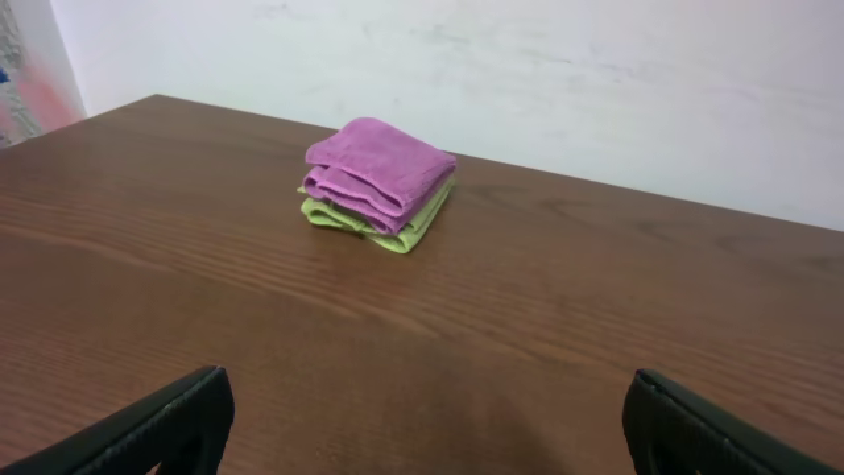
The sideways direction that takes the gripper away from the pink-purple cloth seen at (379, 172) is right.
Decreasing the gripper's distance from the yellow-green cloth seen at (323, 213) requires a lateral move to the left.
